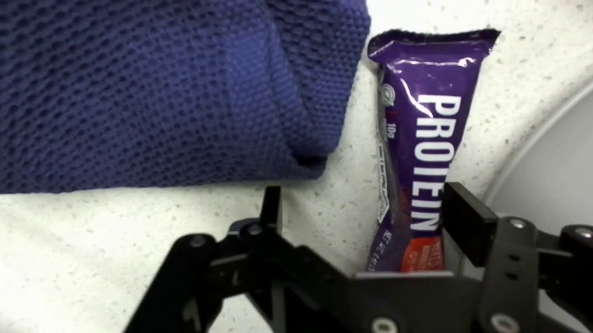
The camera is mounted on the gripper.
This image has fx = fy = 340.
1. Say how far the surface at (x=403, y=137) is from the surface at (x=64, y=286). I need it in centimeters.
Just about 21.8 cm.
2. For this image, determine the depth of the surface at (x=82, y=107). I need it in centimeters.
14.1 cm or so.
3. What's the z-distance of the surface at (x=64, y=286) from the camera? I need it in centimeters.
Roughly 20.9 cm.
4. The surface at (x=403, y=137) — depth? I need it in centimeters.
Around 13.8 cm.
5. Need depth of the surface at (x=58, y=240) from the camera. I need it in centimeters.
19.6 cm, roughly.
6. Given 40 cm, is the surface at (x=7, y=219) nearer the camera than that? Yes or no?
Yes.
